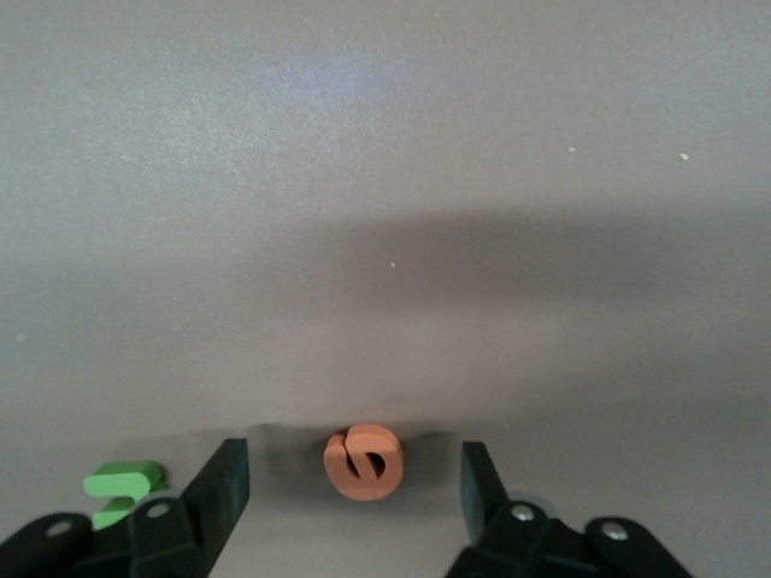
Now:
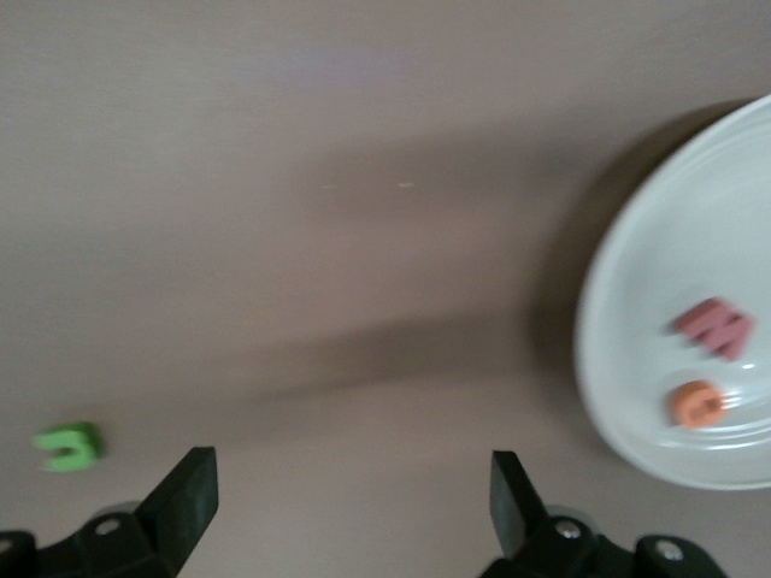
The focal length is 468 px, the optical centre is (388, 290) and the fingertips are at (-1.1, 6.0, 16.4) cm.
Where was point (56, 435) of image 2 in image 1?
[108, 477]
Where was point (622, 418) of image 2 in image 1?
out of view
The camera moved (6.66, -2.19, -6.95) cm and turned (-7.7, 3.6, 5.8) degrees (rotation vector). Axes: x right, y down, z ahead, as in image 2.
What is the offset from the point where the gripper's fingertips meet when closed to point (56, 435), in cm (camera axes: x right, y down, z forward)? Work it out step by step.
Same point in image 1: (108, 477)
Lens distortion: too large to triangulate
Depth ≈ 23.1 cm
Right of the camera ≈ -16.6 cm
Down from the camera ≈ 7.2 cm
From the fingertips = (right, down, depth) - fingertips = (-16.6, 7.2, 23.1) - (-1.1, 6.0, 16.4) = (-15.5, 1.2, 6.7) cm
If I closed now, would that point be between the fingertips? no
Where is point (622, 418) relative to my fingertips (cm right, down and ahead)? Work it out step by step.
Same point in image 1: out of view, so can't triangulate
Depth ≈ 23.3 cm
Right of the camera ≈ 11.8 cm
Down from the camera ≈ 6.4 cm
From the fingertips = (right, down, depth) - fingertips = (11.8, 6.4, 23.3) - (-1.1, 6.0, 16.4) = (12.9, 0.4, 6.9) cm
If I closed now, would that point be between the fingertips? no
